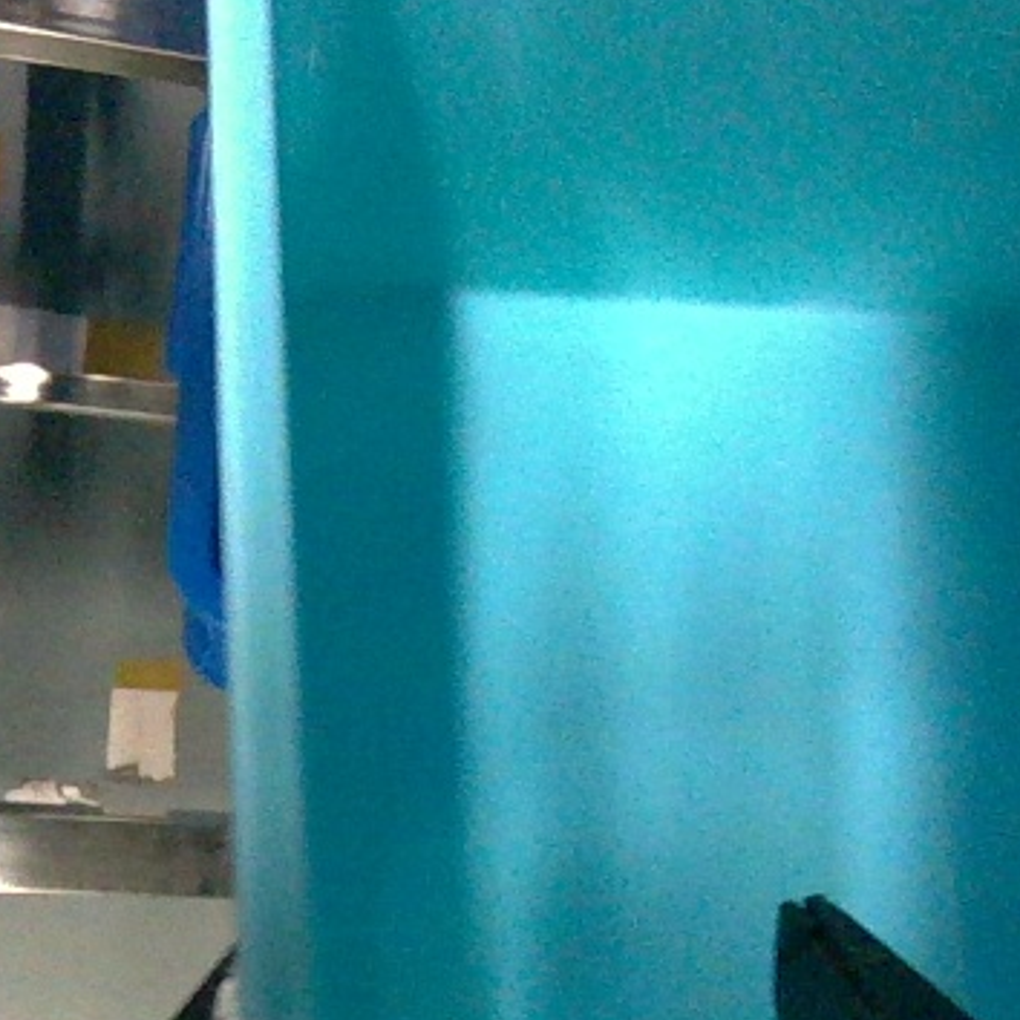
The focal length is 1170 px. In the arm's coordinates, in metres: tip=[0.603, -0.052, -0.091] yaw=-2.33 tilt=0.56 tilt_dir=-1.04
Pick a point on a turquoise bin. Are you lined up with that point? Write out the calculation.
Turquoise bin: at (782, 393)
Spot straight below the gripper: (426, 848)
Error right in the picture ~ 0.060 m
Error up in the picture ~ 0.067 m
Picture right, in the arm's axes = (cos(yaw), sin(yaw)) = (cos(-2.33), sin(-2.33)) = (-0.688, -0.725)
Picture up, in the arm's axes = (-sin(yaw), cos(yaw)) = (0.725, -0.688)
Move = error right * picture right + error up * picture up = 0.060 * (-0.688, -0.725) + 0.067 * (0.725, -0.688) = (0.007, -0.090) m
Target = tip + move = (0.603, -0.052) + (0.007, -0.090) = (0.610, -0.142) m
Distance to move = sqrt(0.007**2 + (-0.090)**2) = 0.090 m
Lined up (within 0.02 m)? 0.090 >= 0.02, so no
